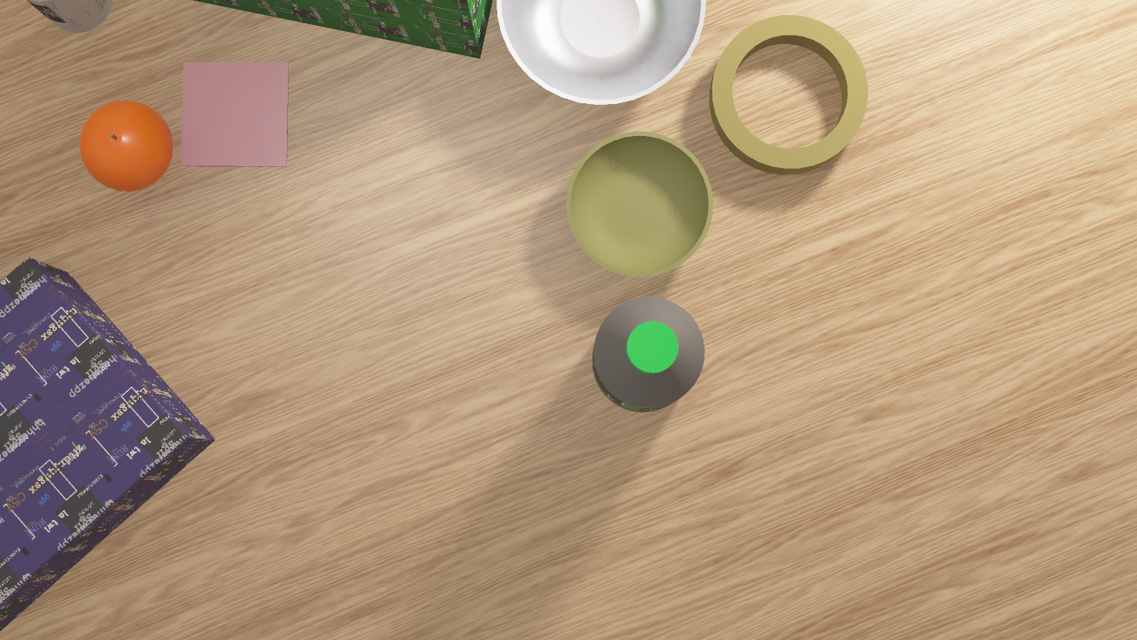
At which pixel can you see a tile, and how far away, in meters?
(234, 114), 1.130 meters

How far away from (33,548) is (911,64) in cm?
64.7

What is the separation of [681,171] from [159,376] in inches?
14.62

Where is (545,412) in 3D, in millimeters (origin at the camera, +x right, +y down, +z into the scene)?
(-15, 61, 1114)

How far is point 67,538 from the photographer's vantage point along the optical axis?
102.3 centimetres

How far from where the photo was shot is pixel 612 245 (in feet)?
3.668

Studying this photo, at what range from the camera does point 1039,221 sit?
44.29 inches

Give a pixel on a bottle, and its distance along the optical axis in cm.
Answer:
[648,354], 98.0 cm

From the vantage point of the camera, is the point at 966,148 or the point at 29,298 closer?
the point at 29,298

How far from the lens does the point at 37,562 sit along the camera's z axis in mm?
1022

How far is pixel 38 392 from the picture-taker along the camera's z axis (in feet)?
3.382

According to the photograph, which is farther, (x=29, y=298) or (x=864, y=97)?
(x=864, y=97)

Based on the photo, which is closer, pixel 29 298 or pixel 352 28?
pixel 29 298

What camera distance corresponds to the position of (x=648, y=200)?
1.122 meters

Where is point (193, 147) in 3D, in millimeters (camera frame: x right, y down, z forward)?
(-251, -116, 1128)

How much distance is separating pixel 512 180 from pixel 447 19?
130mm

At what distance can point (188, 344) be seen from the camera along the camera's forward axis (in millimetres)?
1118

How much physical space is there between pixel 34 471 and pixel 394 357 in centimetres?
23.9

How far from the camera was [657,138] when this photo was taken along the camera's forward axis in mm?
1106
